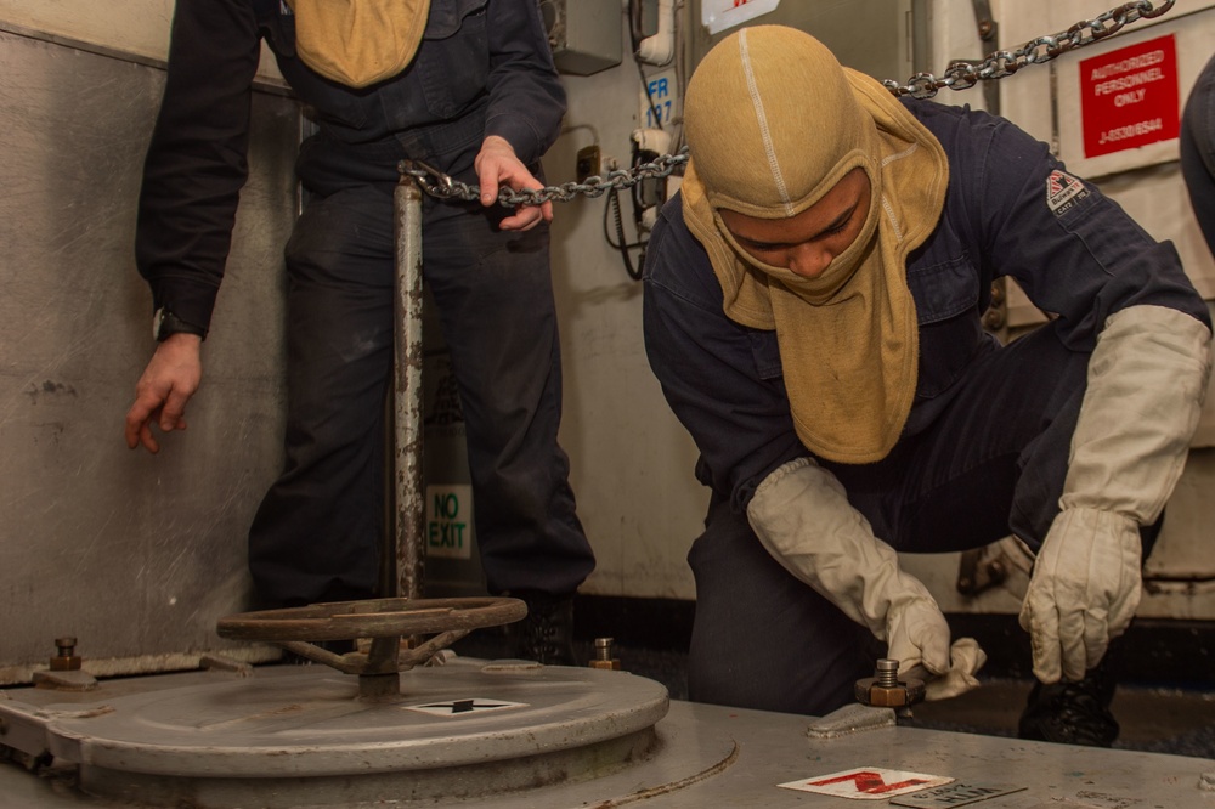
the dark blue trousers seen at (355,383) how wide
0.44 m
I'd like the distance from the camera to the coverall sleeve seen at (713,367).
2.60 m
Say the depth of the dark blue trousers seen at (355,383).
3.03 m
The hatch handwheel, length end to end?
0.35 m
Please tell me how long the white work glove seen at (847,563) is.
0.37 m
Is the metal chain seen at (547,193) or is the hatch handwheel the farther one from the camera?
The metal chain
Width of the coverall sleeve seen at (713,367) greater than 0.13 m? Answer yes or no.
Yes
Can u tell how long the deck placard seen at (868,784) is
0.18 m
